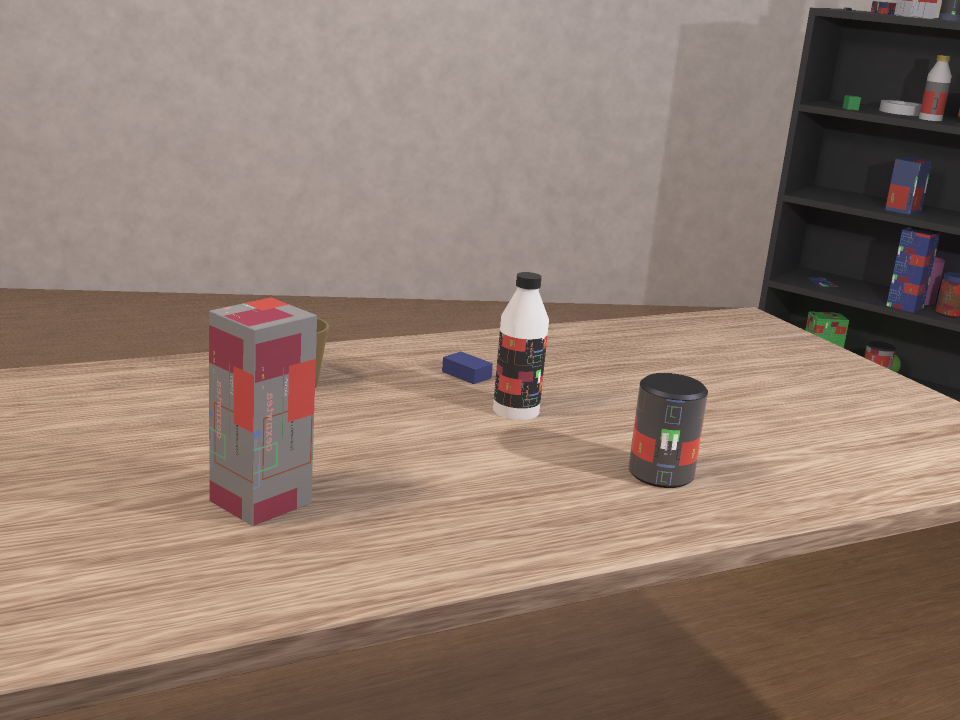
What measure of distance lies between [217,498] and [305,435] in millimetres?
109

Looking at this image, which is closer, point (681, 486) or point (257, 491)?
point (257, 491)

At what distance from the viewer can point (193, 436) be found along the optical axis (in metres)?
1.26

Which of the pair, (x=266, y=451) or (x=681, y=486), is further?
(x=681, y=486)

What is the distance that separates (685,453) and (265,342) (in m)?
0.47

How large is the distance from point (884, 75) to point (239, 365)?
2445mm

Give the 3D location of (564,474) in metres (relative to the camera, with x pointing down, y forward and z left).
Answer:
(0.127, 1.241, -0.093)

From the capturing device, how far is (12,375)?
138.3cm

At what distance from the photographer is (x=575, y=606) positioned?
2339 millimetres

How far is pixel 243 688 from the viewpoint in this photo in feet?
6.56

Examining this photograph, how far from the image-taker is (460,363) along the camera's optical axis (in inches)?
58.45

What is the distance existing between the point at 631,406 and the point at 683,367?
7.52 inches

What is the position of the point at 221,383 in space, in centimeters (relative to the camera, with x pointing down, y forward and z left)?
(2.2, 106.1, 24.4)

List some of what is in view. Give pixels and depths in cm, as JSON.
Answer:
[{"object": "bottle", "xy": [521, 351], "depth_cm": 134.7}, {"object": "block", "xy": [467, 367], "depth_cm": 147.7}]

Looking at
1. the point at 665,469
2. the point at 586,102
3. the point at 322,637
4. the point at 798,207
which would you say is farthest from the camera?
the point at 586,102

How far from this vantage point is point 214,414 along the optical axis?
107.9cm

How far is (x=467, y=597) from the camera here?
98.9 centimetres

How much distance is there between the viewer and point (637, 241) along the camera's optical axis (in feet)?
14.31
